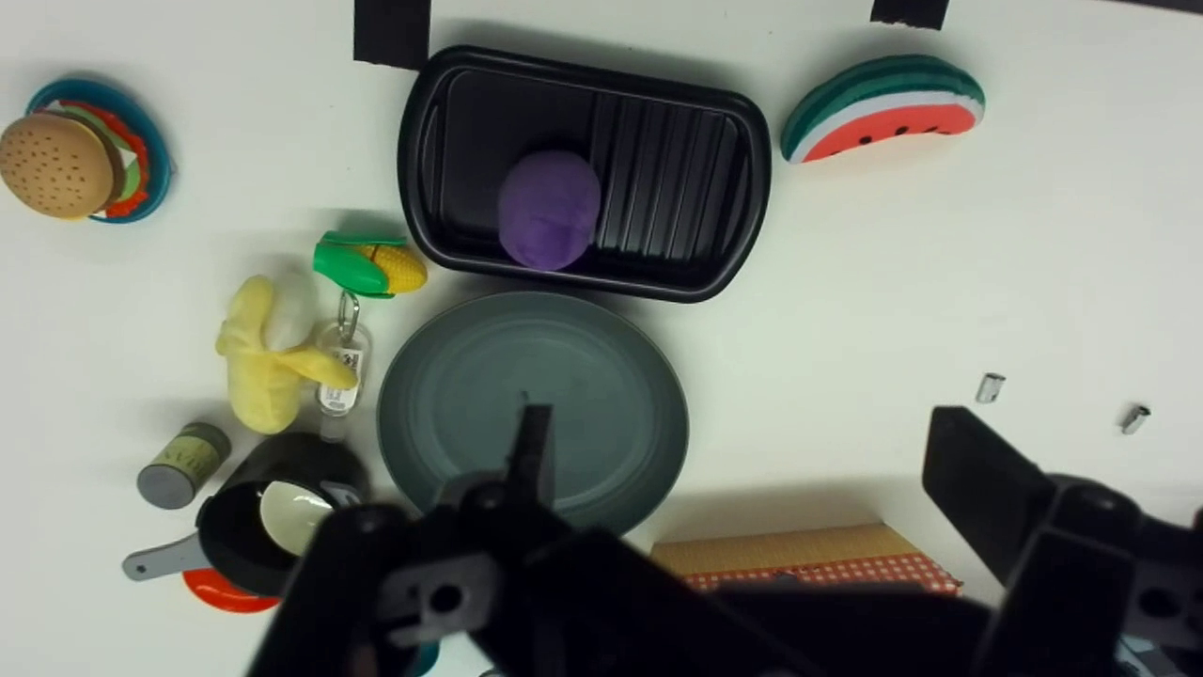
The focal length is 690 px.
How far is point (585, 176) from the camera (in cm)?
46.1
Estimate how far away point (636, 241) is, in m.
0.517
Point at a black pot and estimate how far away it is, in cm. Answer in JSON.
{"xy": [304, 460], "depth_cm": 55.1}
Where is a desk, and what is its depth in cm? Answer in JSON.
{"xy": [828, 321], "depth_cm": 55.4}
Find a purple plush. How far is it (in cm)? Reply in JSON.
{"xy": [550, 212], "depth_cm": 45.2}
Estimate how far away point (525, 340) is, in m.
0.558
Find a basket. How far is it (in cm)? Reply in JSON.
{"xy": [788, 553], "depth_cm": 60.4}
